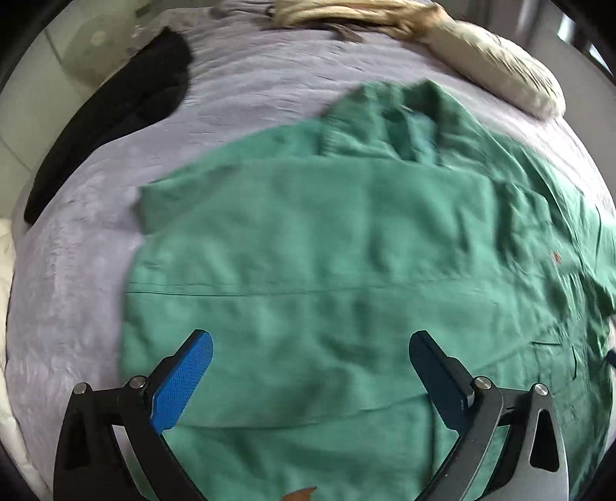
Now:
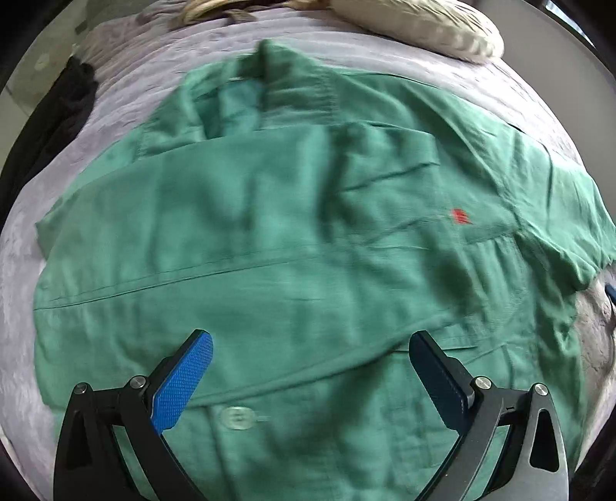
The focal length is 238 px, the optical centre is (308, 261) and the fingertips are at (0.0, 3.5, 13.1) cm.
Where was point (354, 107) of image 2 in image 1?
[498, 165]
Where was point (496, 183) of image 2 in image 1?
[571, 235]
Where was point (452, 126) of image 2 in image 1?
[550, 190]
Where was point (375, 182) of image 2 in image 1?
[526, 230]
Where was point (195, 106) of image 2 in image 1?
[384, 123]
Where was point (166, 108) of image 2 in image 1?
[359, 115]
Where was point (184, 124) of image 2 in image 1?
[375, 136]
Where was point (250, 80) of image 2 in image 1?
[423, 116]
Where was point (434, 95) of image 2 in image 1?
[540, 164]
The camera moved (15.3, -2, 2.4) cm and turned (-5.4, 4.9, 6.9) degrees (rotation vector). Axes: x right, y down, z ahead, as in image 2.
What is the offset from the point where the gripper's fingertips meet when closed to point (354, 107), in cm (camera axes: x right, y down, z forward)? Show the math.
Same point in image 1: (498, 165)
Lens distortion: too large to triangulate
Estimated depth ≈ 17.4 cm
Right of the camera ≈ 4.1 cm
Down from the camera ≈ -13.5 cm
From the fingertips = (right, down, depth) - fingertips = (4.1, -13.5, 17.4) - (0.0, 3.5, 13.1) = (4.1, -17.0, 4.3) cm
Between the fingers? no
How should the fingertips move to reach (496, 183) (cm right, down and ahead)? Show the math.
Same point in image 1: (571, 235)
Lens distortion: too large to triangulate
Estimated depth ≈ 15.7 cm
Right of the camera ≈ 17.1 cm
Down from the camera ≈ -7.2 cm
From the fingertips = (right, down, depth) - fingertips = (17.1, -7.2, 15.7) - (0.0, 3.5, 13.1) = (17.1, -10.7, 2.6) cm
Between the fingers? no
